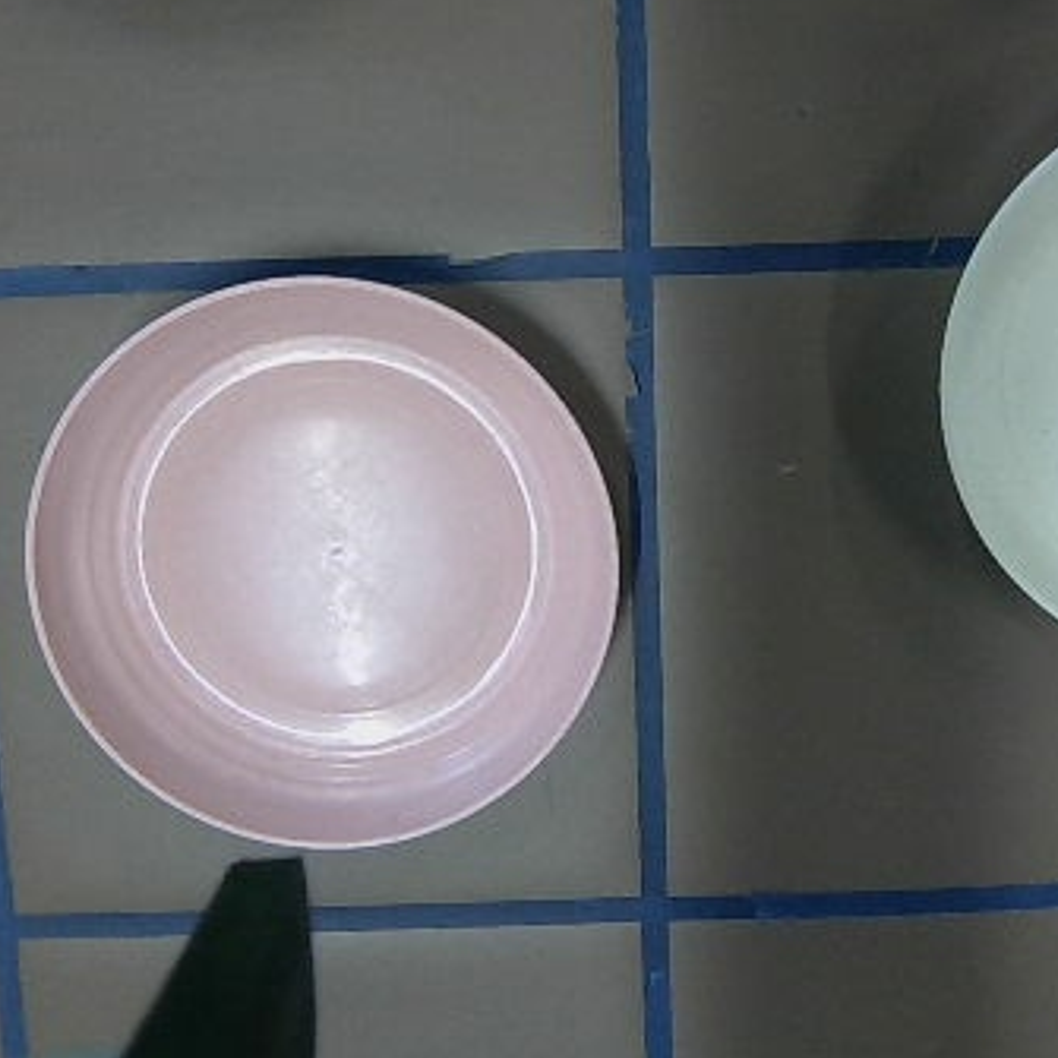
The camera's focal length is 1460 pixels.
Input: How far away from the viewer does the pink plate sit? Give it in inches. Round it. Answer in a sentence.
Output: The distance from the camera to the pink plate comes out to 20 in.
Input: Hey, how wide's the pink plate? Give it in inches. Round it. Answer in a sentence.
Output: The estimated width of the pink plate is 8 in.
